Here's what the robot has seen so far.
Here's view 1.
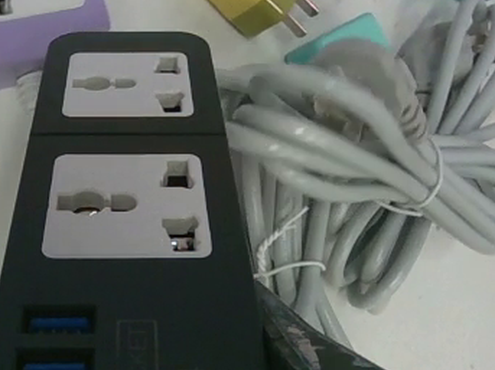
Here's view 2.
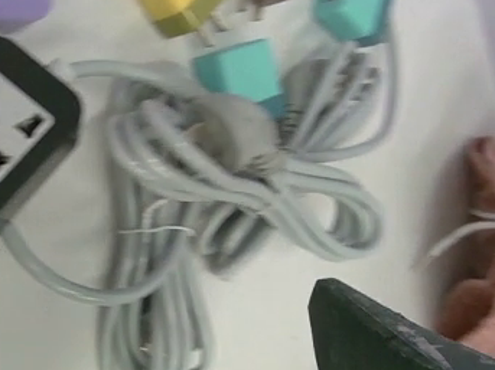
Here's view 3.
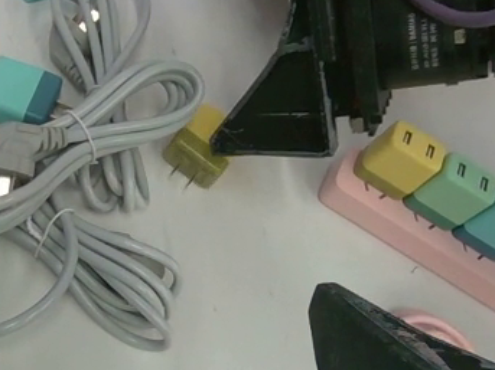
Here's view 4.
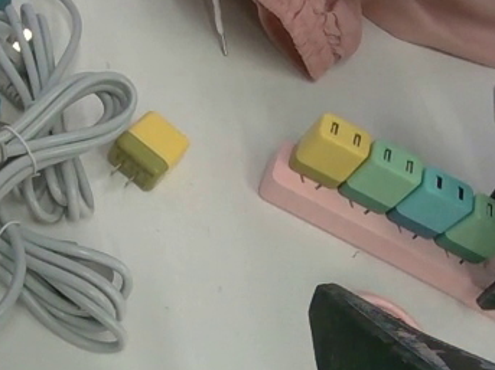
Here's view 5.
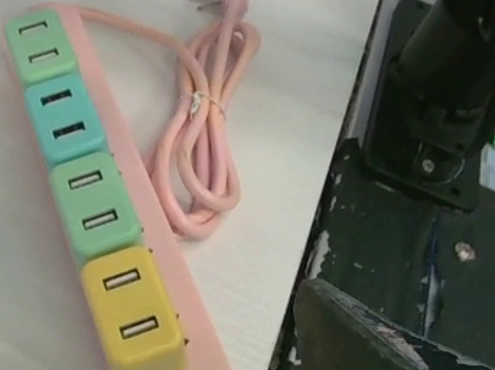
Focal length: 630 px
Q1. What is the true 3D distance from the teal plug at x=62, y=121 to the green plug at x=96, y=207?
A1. About 0.04 m.

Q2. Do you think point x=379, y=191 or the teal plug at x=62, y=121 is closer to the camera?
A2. The teal plug at x=62, y=121.

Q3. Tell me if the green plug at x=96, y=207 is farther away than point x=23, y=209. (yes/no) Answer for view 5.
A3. No.

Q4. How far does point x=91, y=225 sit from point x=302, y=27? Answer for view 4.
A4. About 0.24 m.

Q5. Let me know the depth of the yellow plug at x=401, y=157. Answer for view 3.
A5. About 0.44 m.

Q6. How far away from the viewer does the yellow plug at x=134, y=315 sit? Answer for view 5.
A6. About 0.20 m.

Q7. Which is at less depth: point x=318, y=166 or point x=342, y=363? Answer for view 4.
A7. Point x=342, y=363.

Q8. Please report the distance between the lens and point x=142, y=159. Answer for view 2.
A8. About 0.27 m.

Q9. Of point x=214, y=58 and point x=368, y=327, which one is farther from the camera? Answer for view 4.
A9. Point x=214, y=58.

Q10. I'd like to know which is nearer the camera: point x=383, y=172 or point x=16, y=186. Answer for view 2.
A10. Point x=16, y=186.

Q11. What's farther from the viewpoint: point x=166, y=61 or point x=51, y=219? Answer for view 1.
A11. Point x=166, y=61.

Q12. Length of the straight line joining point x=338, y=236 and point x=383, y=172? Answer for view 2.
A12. About 0.13 m.

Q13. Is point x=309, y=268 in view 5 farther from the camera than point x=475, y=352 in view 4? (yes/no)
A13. No.

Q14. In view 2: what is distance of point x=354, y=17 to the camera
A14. About 0.41 m.

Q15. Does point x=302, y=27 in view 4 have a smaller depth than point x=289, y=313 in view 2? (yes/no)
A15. No.

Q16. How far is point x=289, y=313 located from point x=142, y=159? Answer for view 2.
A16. About 0.19 m.

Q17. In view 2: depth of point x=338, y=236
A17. About 0.37 m.

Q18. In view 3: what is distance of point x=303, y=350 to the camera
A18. About 0.41 m.

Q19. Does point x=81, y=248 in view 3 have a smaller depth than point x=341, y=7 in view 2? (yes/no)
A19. Yes.

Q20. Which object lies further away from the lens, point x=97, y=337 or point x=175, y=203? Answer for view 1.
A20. Point x=175, y=203.

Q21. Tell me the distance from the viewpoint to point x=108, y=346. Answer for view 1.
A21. About 0.11 m.

